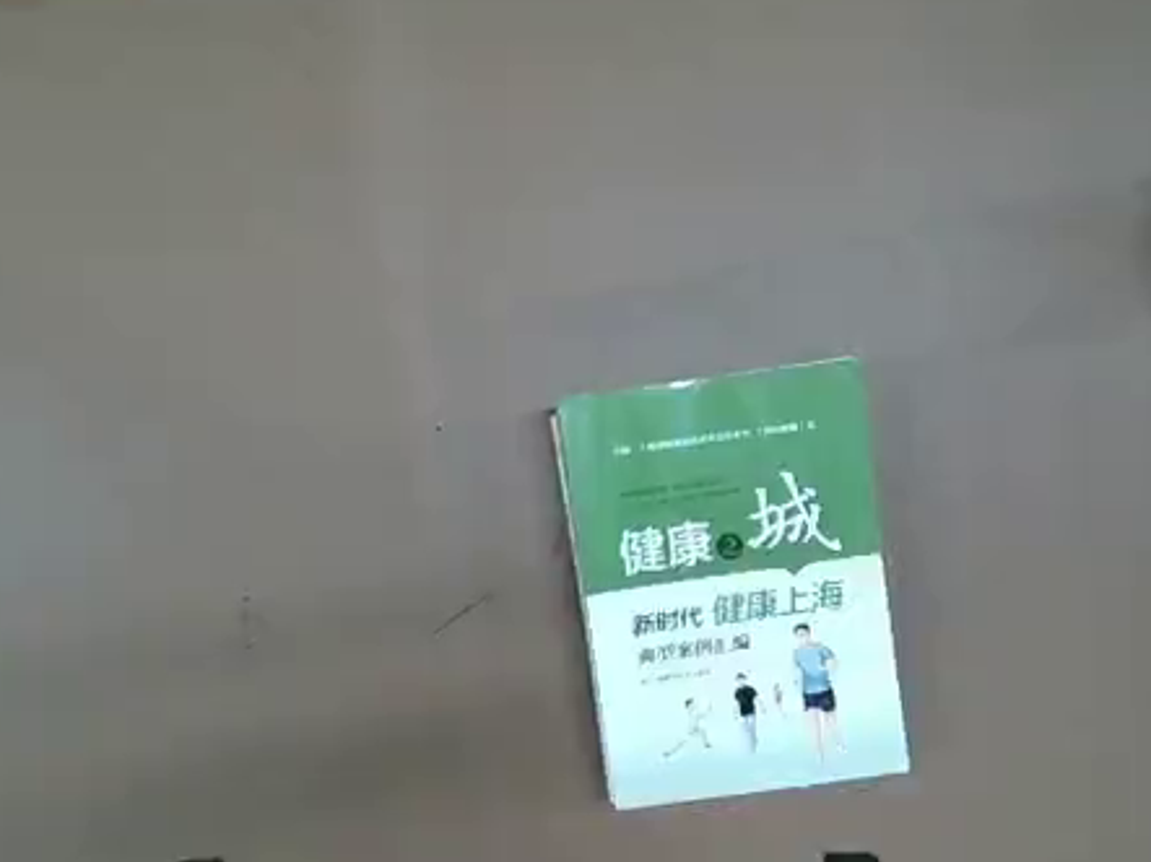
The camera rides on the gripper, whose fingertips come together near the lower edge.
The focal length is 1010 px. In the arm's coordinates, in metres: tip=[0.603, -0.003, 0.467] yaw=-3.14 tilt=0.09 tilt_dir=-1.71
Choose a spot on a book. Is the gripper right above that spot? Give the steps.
Book: at (718, 492)
Going straight down, the gripper lands at: (570, 575)
Gap right in the picture: about 0.085 m
Gap up in the picture: about 0.051 m
Picture right, in the arm's axes = (cos(yaw), sin(yaw)) = (cos(-3.14), sin(-3.14)) = (-1.000, -0.002)
Picture up, in the arm's axes = (-sin(yaw), cos(yaw)) = (0.002, -1.000)
Move = gap right * picture right + gap up * picture up = 0.085 * (-1.000, -0.002) + 0.051 * (0.002, -1.000) = (-0.085, -0.051) m
Target = tip + move = (0.603, -0.003) + (-0.085, -0.051) = (0.518, -0.054) m
Length of the move = sqrt((-0.085)^2 + (-0.051)^2) = 0.099 m
Lined up (within 0.02 m)? 0.099 >= 0.02, so no
